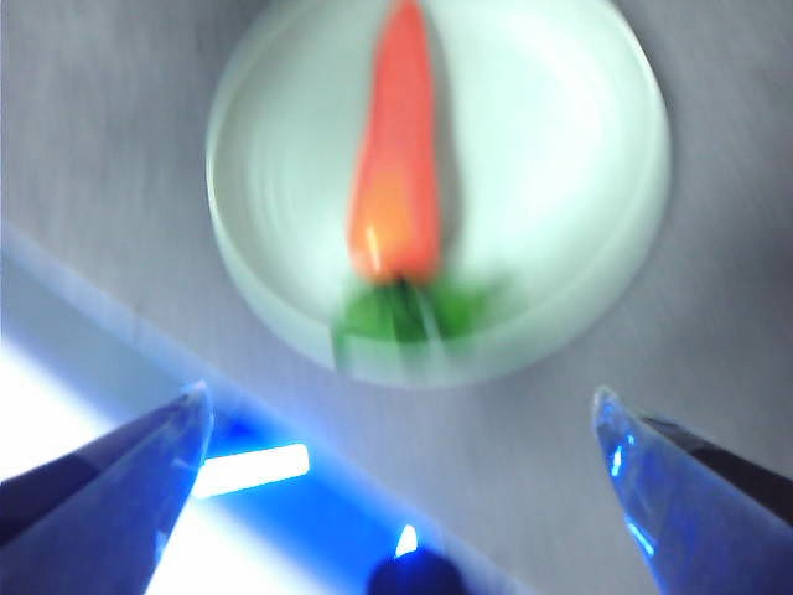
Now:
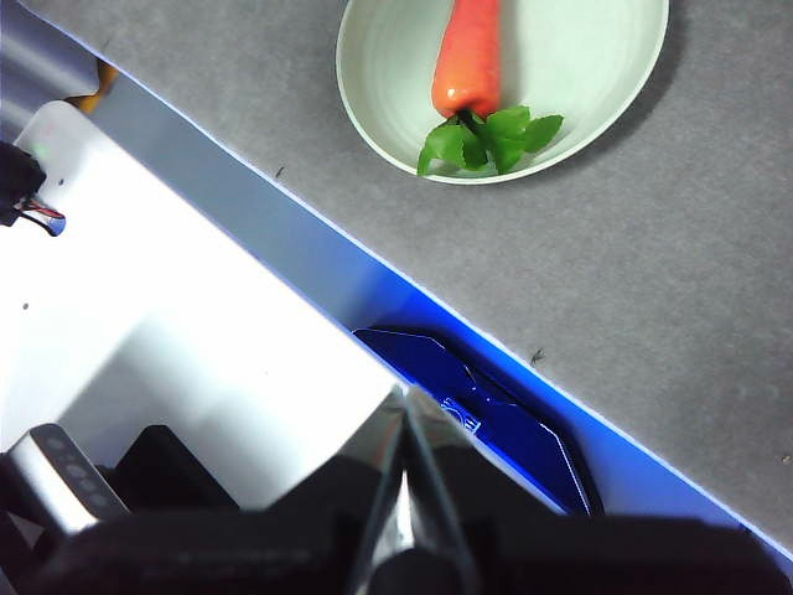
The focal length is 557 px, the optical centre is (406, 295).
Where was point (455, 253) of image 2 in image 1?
[391, 441]
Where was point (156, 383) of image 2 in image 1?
out of view
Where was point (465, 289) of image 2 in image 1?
[407, 492]
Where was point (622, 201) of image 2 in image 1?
[604, 378]
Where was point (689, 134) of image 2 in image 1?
[684, 290]
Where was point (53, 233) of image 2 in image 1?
out of view
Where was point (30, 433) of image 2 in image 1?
out of view
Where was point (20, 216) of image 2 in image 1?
out of view
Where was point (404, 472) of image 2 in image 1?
on the gripper
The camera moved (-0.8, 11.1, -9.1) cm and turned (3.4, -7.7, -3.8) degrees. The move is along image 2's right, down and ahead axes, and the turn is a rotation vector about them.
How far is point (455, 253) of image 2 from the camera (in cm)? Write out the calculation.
Same point in image 1: (391, 441)
Lens distortion: small
Without the rotation = (391, 441) rotated by (-3.4, 7.7, 3.8) degrees = (455, 479)
Disparity in y = 479 - 253 = 226 px
Pixels from centre = 479 - 295 = 184 px
Depth = (focal length · move down - pixels from centre · move ahead) / disparity = (557 · 11.1 - 184 · (-9.1)) / 226 = (6182.7 - (-1674.4)) / 226 = 7857.1 / 226 = 34.8 cm
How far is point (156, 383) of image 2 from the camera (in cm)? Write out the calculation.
Same point in image 1: out of view, so can't triangulate
Depth by eye ≈ 39.8 cm
